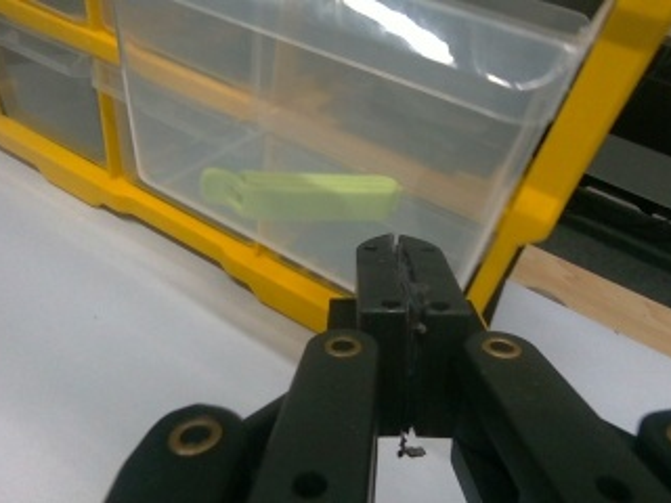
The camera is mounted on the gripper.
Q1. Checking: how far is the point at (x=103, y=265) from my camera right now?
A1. Approx. 28.5 cm

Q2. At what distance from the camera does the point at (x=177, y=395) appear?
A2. Approx. 22.8 cm

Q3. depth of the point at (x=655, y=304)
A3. Approx. 38.7 cm

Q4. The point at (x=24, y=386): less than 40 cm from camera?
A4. Yes

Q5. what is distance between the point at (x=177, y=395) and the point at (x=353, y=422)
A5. Approx. 19.6 cm

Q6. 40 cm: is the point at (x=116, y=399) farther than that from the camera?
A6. No

